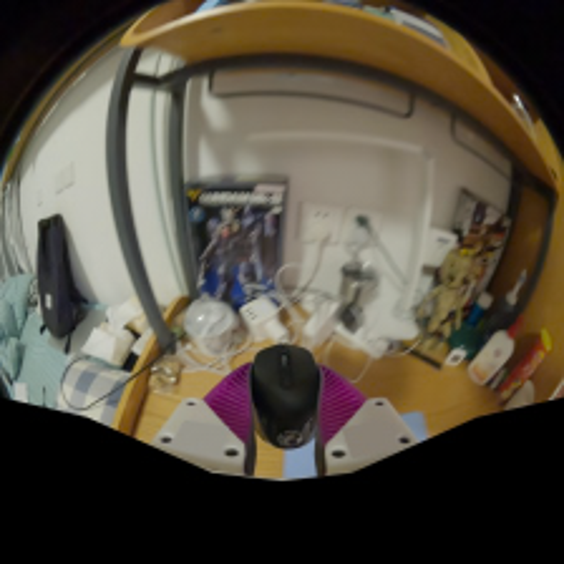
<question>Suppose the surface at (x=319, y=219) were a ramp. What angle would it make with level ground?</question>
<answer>Approximately 84°.</answer>
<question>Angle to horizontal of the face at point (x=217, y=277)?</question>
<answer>Approximately 88°.</answer>
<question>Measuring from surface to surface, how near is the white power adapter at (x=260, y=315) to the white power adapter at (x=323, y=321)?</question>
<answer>Approximately 0.028 metres.</answer>
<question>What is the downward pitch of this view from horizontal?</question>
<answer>Approximately 37°.</answer>
